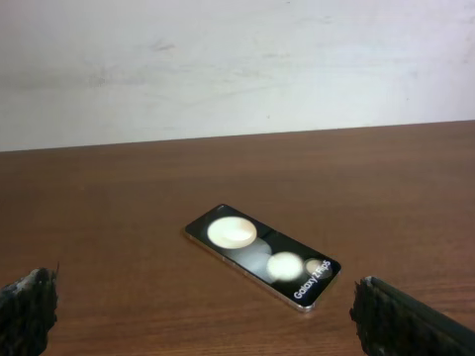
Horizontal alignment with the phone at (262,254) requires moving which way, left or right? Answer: Right.
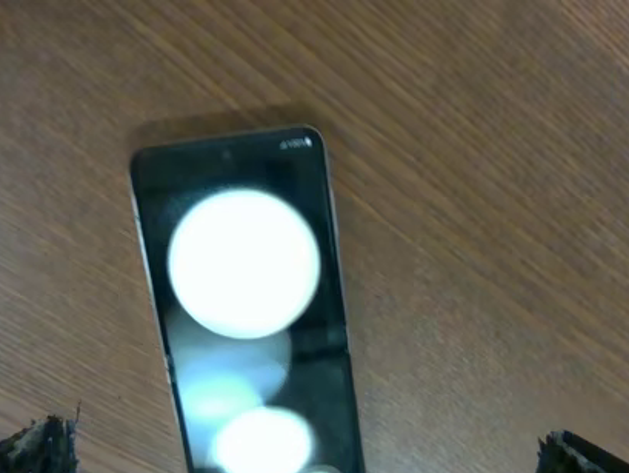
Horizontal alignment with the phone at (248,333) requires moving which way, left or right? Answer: Left.
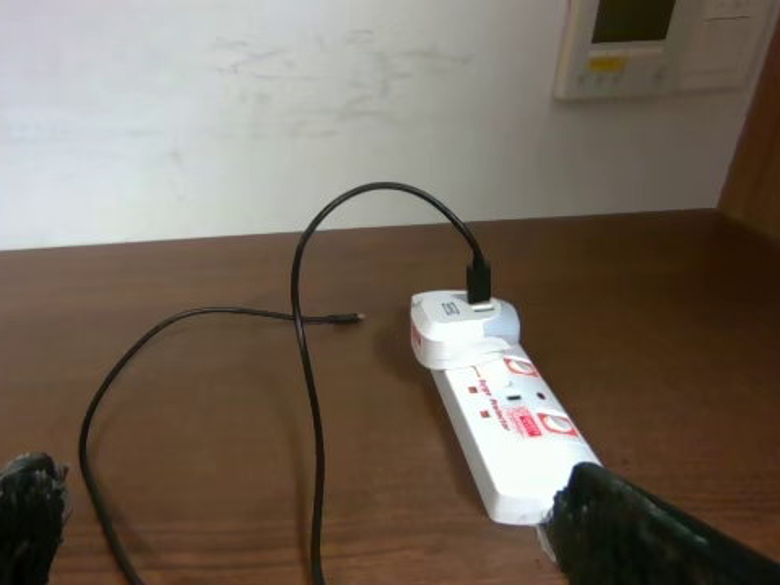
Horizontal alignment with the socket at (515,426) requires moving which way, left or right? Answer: Right.
